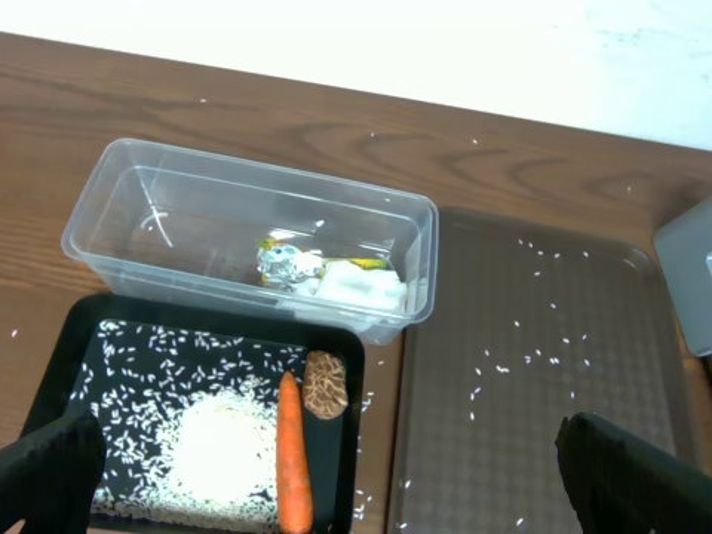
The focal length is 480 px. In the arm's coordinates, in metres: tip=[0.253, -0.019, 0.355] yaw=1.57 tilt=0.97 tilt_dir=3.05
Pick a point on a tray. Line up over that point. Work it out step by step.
Tray: at (475, 473)
Where the gripper would land: (275, 510)
Error right in the image ≈ 0.182 m
Error up in the image ≈ 0.033 m
Image right, in the arm's axes = (cos(yaw), sin(yaw)) = (cos(1.57), sin(1.57)) = (0.001, 1.000)
Image up, in the arm's axes = (-sin(yaw), cos(yaw)) = (-1.000, 0.001)
Move = error right × image right + error up × image up = 0.182 × (0.001, 1.000) + 0.033 × (-1.000, 0.001) = (-0.033, 0.182) m
Goal = tip + move = (0.253, -0.019) + (-0.033, 0.182) = (0.220, 0.163) m
Length of the move = √((-0.033)² + 0.182²) = 0.185 m
Lined up to begin with (within 0.02 m)? 0.185 ≥ 0.02, so no
